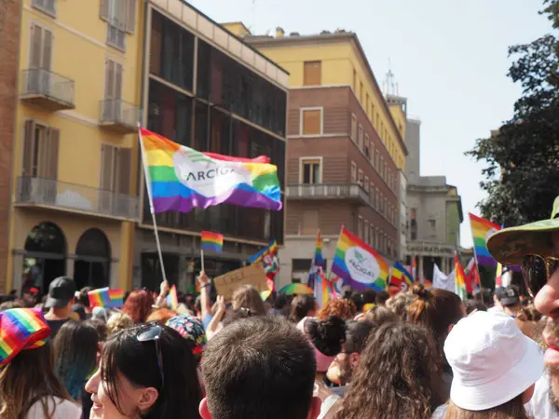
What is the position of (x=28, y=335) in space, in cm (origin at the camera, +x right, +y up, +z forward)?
(-128, -64, 391)

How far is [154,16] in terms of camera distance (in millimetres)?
28641

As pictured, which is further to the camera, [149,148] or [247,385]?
[149,148]

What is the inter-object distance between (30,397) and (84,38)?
23010mm

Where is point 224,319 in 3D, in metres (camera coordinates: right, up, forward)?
(-0.46, -0.92, 6.44)

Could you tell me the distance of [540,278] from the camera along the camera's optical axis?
198 centimetres

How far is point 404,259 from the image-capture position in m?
78.4

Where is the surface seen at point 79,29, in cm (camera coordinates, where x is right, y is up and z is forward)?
(-654, 590, 2516)

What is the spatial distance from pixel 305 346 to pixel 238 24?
4552 cm

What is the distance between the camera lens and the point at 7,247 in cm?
2186

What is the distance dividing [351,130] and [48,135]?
25.2 m

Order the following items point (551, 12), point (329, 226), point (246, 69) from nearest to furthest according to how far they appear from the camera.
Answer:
point (551, 12) → point (246, 69) → point (329, 226)

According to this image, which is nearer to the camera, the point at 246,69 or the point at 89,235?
the point at 89,235

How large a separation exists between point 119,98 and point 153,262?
6.32 m

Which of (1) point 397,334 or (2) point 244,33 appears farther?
(2) point 244,33

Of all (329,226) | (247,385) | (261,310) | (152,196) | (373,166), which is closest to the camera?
(247,385)

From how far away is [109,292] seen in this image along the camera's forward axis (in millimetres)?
10609

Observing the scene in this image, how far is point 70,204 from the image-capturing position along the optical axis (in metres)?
23.9

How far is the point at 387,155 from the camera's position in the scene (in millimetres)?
63594

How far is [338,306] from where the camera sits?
290 inches

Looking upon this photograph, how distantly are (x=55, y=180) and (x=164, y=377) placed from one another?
21.2 m

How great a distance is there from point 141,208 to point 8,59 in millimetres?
7276

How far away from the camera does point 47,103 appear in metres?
23.1
